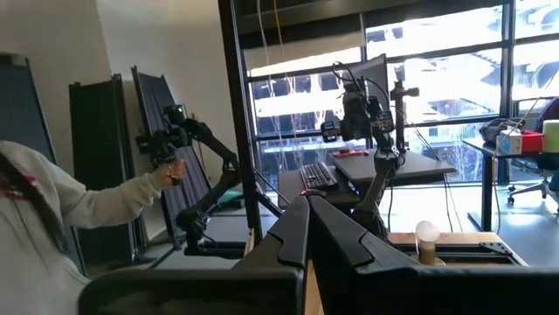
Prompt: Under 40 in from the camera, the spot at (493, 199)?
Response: no

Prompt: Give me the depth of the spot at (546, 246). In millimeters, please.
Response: 2204

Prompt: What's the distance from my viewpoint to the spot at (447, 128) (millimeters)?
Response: 3488

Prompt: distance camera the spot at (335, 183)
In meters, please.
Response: 1.331

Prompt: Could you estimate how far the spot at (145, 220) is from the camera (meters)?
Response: 3.157

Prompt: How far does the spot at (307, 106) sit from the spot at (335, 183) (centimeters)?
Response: 268.3

